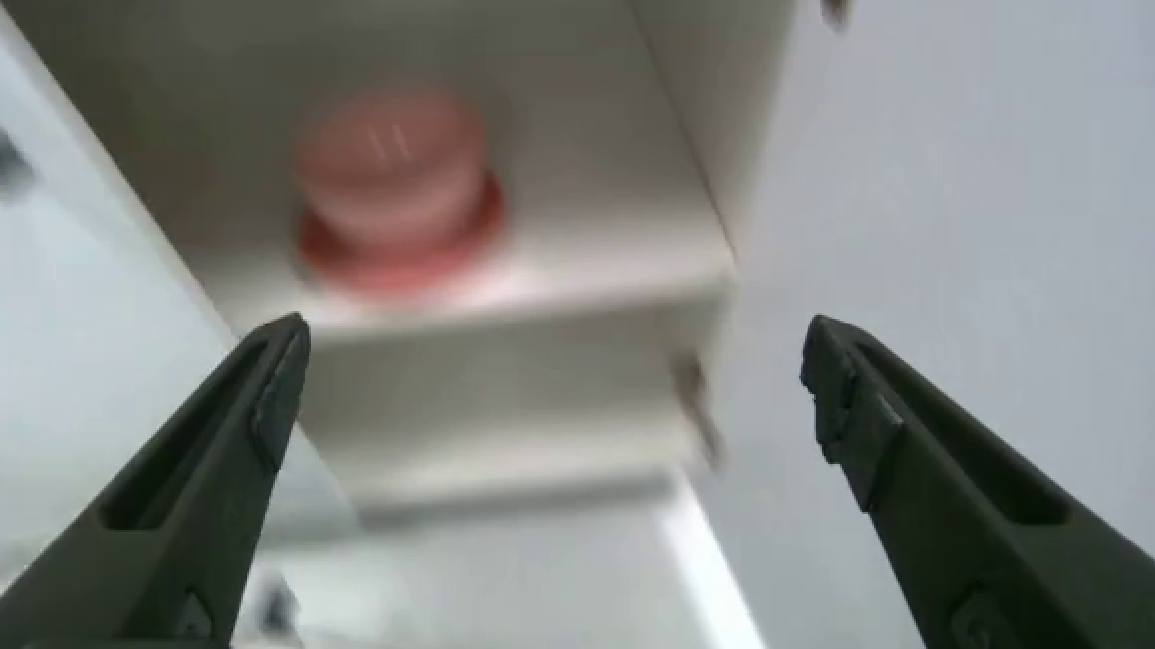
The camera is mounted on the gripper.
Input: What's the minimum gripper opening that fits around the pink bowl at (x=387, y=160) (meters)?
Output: About 0.136 meters.
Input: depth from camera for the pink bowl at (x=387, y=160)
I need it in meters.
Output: Estimated at 0.513 meters.
